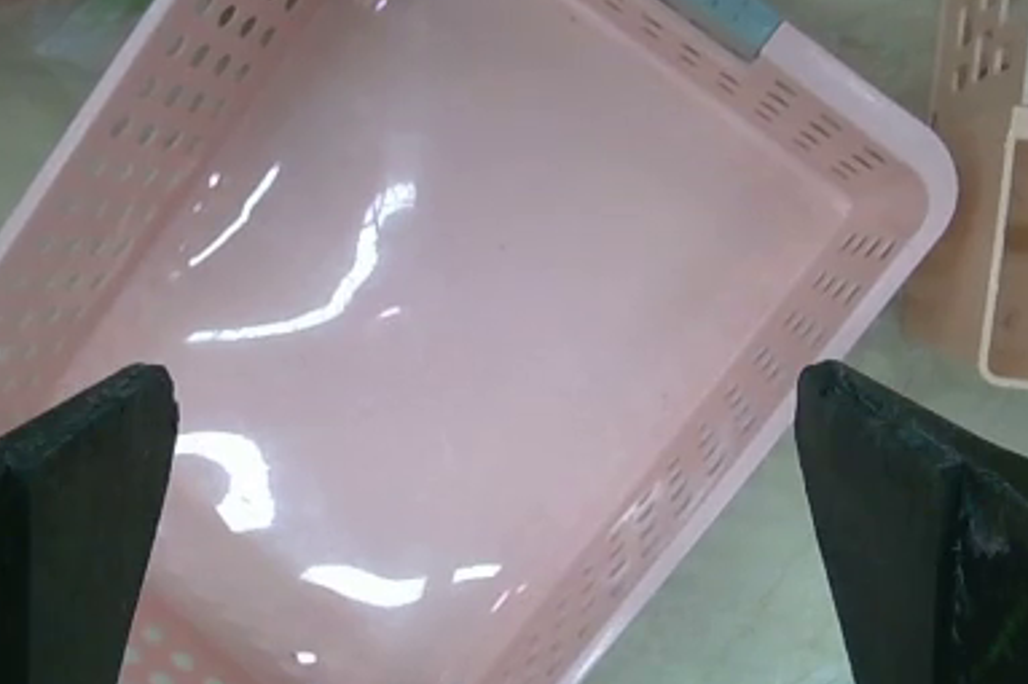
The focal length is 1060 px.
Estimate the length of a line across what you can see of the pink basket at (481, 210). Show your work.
Real span: about 20.8 cm
Edge pixels: (70, 132), (658, 582)
Span in the image = sqrt((658 - 70)^2 + (582 - 132)^2) = 740 px
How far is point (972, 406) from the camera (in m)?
0.347
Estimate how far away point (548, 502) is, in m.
0.370
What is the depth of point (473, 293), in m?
0.371
